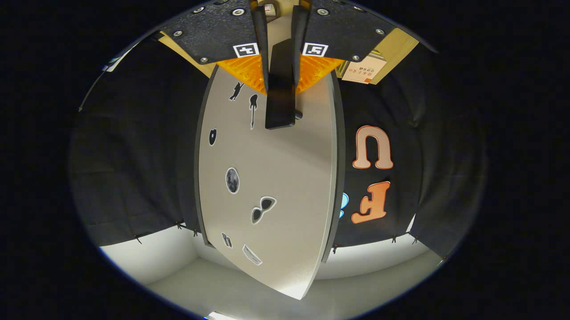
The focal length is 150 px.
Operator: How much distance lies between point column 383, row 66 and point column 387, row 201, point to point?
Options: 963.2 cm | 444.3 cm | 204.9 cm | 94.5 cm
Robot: 94.5 cm
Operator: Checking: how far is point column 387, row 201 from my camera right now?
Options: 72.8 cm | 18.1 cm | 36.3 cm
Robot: 72.8 cm
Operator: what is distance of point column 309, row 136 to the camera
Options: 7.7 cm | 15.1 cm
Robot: 15.1 cm
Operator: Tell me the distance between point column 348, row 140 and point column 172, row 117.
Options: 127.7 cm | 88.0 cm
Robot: 127.7 cm
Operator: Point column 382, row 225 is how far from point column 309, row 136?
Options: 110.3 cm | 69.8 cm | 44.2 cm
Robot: 110.3 cm
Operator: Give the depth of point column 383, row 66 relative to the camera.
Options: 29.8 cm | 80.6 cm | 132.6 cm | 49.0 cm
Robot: 49.0 cm
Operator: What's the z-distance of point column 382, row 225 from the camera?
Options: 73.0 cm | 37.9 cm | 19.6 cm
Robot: 73.0 cm
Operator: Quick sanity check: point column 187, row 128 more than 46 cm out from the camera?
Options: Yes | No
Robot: Yes
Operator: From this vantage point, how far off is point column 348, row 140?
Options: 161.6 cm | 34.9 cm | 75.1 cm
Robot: 75.1 cm
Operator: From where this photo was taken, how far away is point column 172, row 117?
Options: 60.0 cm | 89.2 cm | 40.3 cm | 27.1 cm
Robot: 89.2 cm
